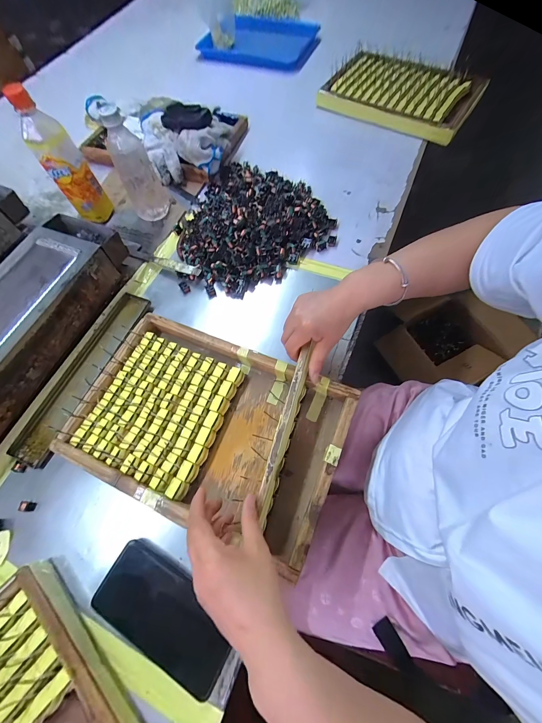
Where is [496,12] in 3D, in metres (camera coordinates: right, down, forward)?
(0.451, -0.699, 0.557)

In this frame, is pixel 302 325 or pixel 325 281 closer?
pixel 302 325

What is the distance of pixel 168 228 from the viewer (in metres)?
0.582

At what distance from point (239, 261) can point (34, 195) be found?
565mm

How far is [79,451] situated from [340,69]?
0.984 m

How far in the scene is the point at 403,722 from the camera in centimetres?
22.1

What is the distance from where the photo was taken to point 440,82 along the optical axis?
0.663m

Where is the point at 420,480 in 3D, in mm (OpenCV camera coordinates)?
(178, 142, 332)

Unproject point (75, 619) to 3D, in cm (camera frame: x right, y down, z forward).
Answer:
(-21.9, 28.9, 31.1)

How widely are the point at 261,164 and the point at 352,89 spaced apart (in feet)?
2.305

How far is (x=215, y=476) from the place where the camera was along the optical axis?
0.373 metres

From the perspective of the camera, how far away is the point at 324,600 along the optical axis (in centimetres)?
37.4

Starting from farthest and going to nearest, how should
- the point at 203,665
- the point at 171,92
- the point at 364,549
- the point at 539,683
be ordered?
the point at 171,92
the point at 364,549
the point at 203,665
the point at 539,683

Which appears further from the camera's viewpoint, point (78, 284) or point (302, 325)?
point (78, 284)

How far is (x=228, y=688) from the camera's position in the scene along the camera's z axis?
0.947ft

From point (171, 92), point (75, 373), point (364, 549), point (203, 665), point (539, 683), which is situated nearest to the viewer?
point (539, 683)

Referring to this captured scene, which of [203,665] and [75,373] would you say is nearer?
[203,665]

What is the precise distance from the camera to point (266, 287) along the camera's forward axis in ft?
1.746

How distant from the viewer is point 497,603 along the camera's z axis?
0.185 meters

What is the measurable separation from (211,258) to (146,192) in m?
0.198

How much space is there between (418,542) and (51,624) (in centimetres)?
40.9

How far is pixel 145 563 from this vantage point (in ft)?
1.068

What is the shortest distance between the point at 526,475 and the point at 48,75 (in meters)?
1.712
